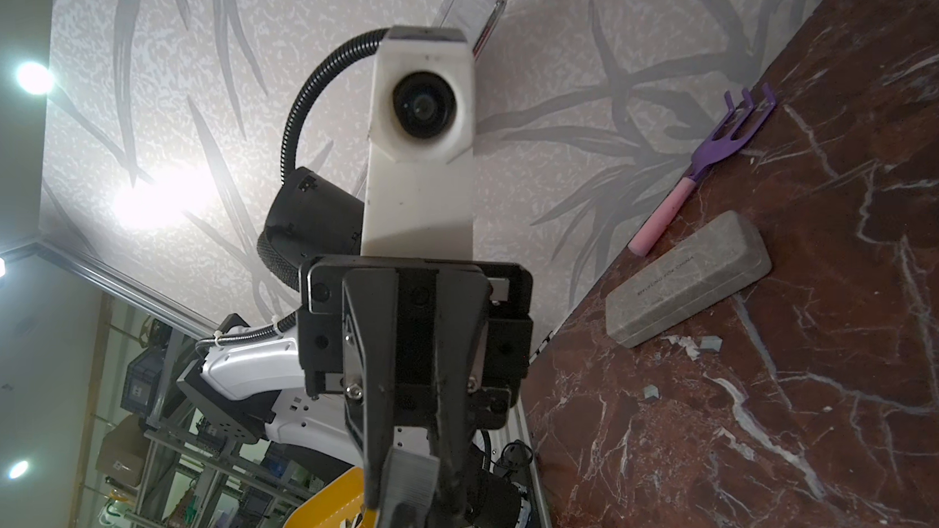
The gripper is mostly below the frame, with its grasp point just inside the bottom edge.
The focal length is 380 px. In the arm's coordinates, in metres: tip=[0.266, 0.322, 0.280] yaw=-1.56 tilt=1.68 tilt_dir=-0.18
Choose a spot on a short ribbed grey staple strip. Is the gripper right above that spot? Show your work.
Short ribbed grey staple strip: pixel (408, 479)
Spot straight below the gripper: below the image
Gap right in the image ≈ 0.011 m
Gap up in the image ≈ -0.004 m
Image right, in the arm's axes = (cos(yaw), sin(yaw)) = (cos(-1.56), sin(-1.56)) = (0.011, -1.000)
Image up, in the arm's axes = (-sin(yaw), cos(yaw)) = (1.000, 0.011)
Move = gap right * image right + gap up * image up = 0.011 * (0.011, -1.000) + (-0.004) * (1.000, 0.011) = (-0.004, -0.011) m
Target = tip + move = (0.266, 0.322) + (-0.004, -0.011) = (0.262, 0.311) m
Distance to move = sqrt((-0.004)^2 + (-0.011)^2) = 0.012 m
Lined up (within 0.02 m)? 0.012 < 0.02, so yes
